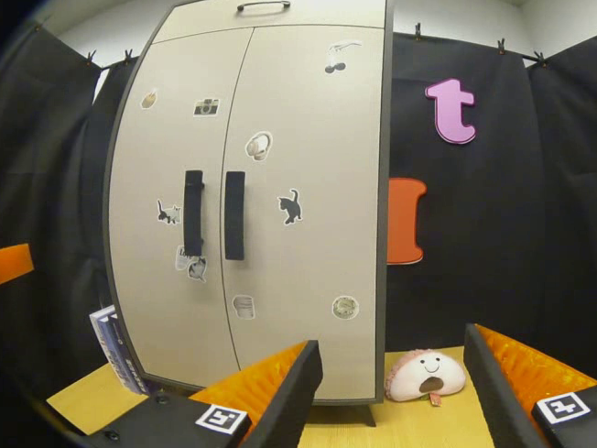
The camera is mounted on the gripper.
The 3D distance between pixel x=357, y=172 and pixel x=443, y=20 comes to 151.2 centimeters.
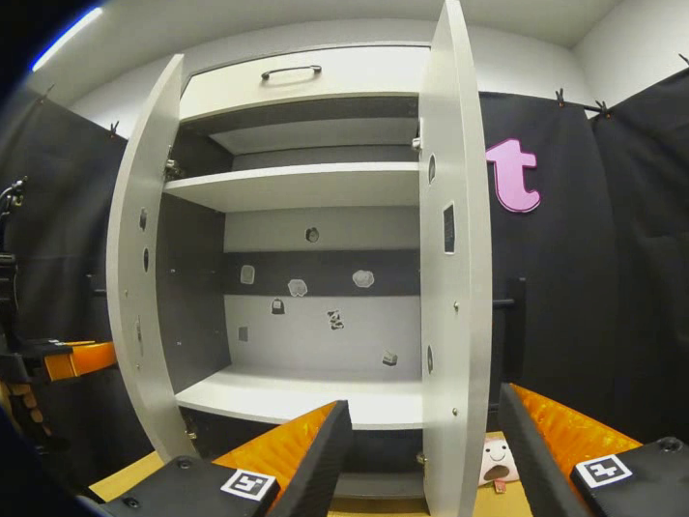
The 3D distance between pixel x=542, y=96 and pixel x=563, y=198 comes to 58.1 centimeters.
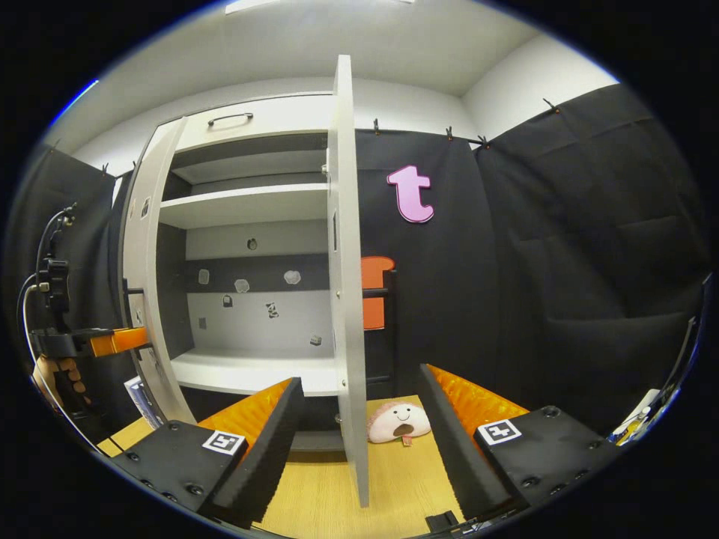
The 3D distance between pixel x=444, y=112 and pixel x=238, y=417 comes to 198.4 centimeters.
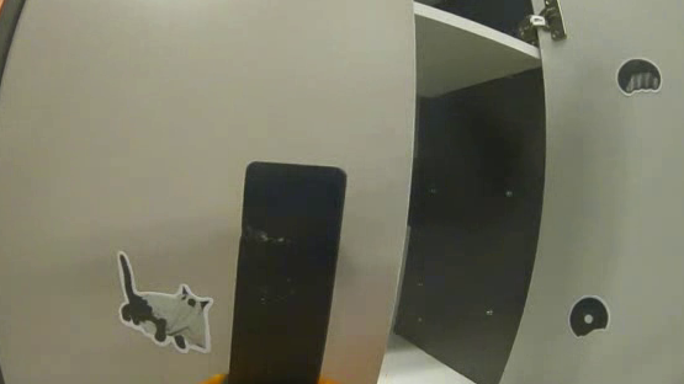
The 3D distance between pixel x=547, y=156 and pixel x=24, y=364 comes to 27.8 centimeters.
